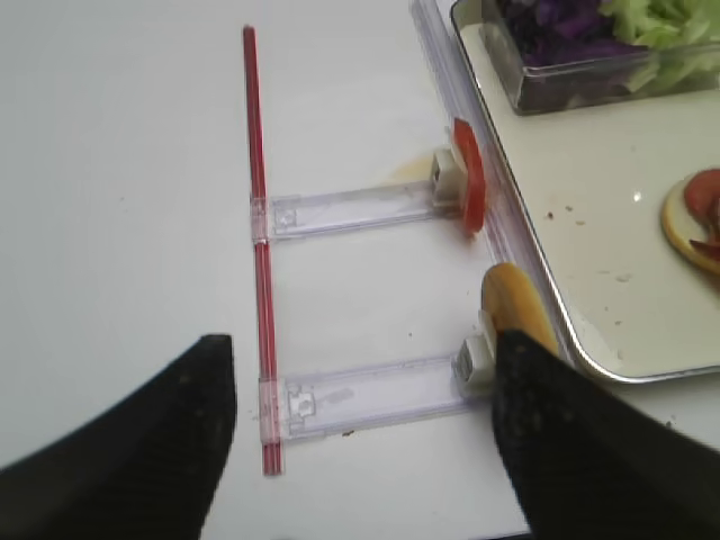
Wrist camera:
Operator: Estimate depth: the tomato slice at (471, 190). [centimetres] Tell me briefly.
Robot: Depth: 35.2 centimetres.
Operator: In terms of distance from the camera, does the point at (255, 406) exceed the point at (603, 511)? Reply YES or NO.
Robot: YES
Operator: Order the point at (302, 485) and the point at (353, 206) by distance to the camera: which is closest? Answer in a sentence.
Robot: The point at (302, 485) is the nearer one.
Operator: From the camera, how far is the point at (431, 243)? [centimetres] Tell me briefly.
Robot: Approximately 39.2 centimetres.
